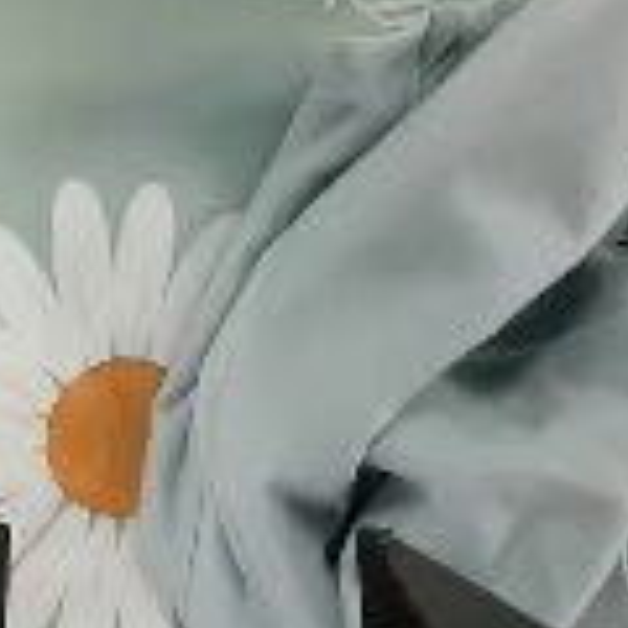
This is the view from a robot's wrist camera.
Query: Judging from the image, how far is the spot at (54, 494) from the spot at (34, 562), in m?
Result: They're about 0.017 m apart.
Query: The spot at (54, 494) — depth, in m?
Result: The depth is 0.287 m.
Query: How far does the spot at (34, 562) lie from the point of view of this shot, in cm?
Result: Depth: 28.6 cm.
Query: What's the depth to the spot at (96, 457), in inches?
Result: The camera is 11.4 in from the spot at (96, 457).
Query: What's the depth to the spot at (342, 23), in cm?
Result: Around 30.8 cm.
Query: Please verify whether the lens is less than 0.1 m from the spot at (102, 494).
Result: no
